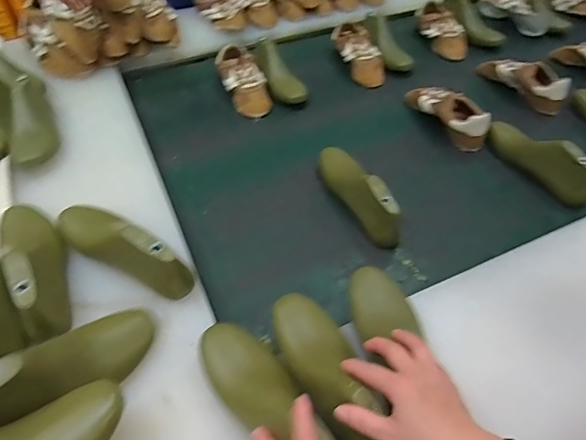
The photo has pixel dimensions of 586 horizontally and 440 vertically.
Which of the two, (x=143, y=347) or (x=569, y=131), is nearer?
(x=143, y=347)

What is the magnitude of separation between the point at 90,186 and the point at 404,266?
547 mm

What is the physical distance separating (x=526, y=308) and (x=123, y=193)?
0.648 metres

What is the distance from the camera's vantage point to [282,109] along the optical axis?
3.067 feet

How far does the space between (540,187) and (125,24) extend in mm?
956

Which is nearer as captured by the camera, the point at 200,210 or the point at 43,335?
the point at 43,335

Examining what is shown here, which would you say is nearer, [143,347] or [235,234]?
[143,347]

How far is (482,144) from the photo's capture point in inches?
32.97

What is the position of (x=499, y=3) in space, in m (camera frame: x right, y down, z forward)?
(0.627, -0.658, 1.260)

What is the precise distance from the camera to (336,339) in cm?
48.3

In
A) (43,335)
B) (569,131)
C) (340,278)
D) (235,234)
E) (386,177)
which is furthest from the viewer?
(569,131)

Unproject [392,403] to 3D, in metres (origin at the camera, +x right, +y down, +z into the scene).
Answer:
(0.088, 0.162, 0.366)

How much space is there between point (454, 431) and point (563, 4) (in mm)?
1606

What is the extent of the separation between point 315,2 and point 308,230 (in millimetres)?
776

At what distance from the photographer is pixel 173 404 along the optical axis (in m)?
0.475

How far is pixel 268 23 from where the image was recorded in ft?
3.802

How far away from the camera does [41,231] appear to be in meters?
0.601

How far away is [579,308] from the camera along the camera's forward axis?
57.1 centimetres

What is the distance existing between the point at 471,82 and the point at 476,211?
0.523 meters

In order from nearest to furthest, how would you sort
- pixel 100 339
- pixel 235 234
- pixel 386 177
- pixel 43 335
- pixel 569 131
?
pixel 100 339, pixel 43 335, pixel 235 234, pixel 386 177, pixel 569 131

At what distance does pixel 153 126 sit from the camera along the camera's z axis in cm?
95.4

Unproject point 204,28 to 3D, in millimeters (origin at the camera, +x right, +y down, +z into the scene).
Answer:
(-235, -506, 1098)

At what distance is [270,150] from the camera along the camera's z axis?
2.709 feet
